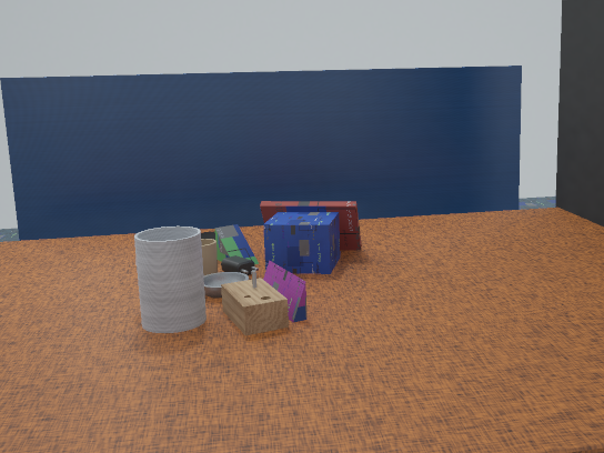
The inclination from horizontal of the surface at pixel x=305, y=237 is 90°.
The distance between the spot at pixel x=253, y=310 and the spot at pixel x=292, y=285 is 79 millimeters.
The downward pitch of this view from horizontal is 13°.
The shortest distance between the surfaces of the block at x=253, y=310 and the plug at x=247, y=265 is 116 millimeters.
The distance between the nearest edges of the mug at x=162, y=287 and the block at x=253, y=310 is 25 millimeters.
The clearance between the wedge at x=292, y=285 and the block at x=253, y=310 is 5 millimeters.
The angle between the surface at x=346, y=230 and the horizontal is 60°.
